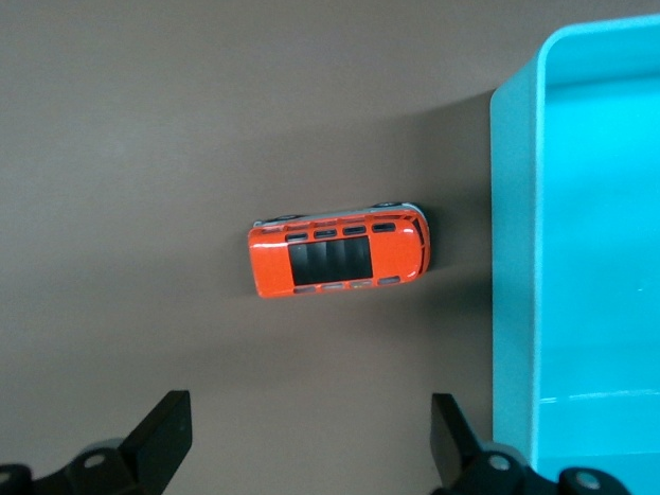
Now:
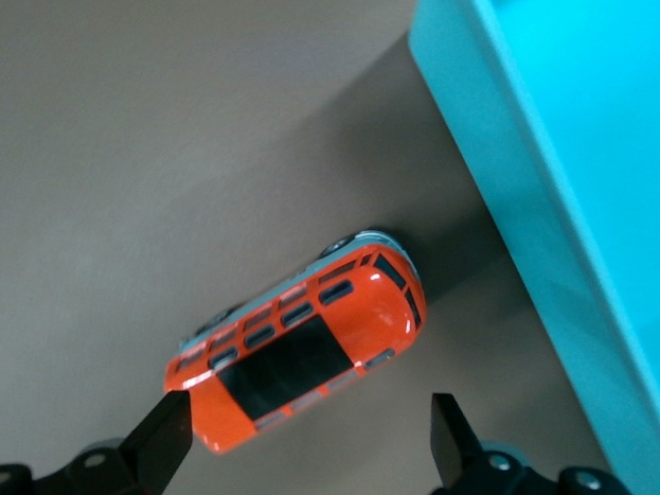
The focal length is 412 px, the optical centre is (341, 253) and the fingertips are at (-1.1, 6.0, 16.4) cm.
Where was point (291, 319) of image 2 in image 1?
[349, 232]
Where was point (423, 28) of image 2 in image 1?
[504, 95]
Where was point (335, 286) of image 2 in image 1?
[384, 224]
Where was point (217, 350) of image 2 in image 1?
[294, 231]
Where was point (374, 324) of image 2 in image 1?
[397, 257]
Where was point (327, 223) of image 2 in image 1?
[387, 187]
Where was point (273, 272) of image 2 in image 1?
[337, 204]
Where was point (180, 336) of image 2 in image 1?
[256, 218]
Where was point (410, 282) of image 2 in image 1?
[426, 245]
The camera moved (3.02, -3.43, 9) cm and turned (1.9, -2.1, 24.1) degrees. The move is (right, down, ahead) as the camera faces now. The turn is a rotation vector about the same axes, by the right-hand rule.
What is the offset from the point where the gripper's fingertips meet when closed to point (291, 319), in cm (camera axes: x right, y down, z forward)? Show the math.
Match in image 1: (349, 232)
Lens distortion: small
Corrected for the turn = (349, 232) rotated by (-1.9, 2.1, -24.1) degrees = (357, 241)
Disparity in y = 241 − 319 = -78 px
Pixels from centre = 241 − 253 = -12 px
Depth = (focal length × move down − pixels from centre × move ahead) / disparity = (412 × (-3.43) − (-12) × 9) / (-78) = (-1413.16 − (-108)) / (-78) = -1305.16 / (-78) = 16.7 cm
Right of the camera = (x − centre x) × depth / focal length = (291 − 341) × 16.7 / 412 = -2.0 cm
Down from the camera = (y − centre y) × depth / focal length = (319 − 253) × 16.7 / 412 = 2.7 cm
From the fingertips = (right, down, depth) − fingertips = (-2.0, 2.7, 16.7) − (-1.1, 6.0, 16.4) = (-0.9, -3.3, 0.3) cm
Is that point where the fingertips would close? no
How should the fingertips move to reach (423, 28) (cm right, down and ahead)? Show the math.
Match in image 1: (504, 95)
Lens distortion: small
Corrected for the turn = (504, 95) rotated by (-1.9, 2.1, -24.1) degrees = (443, 53)
Disparity in y = 53 − 28 = 25 px
Pixels from centre = 53 − 253 = -200 px
Depth = (focal length × move down − pixels from centre × move ahead) / disparity = (412 × (-3.43) − (-200) × 9) / 25 = (-1413.16 − (-1800)) / 25 = 386.84 / 25 = 15.5 cm
Right of the camera ≈ 3.1 cm
Down from the camera ≈ -8.6 cm
From the fingertips = (right, down, depth) − fingertips = (3.1, -8.6, 15.5) − (-1.1, 6.0, 16.4) = (4.2, -14.6, -0.9) cm
Is that point where the fingertips would close? no
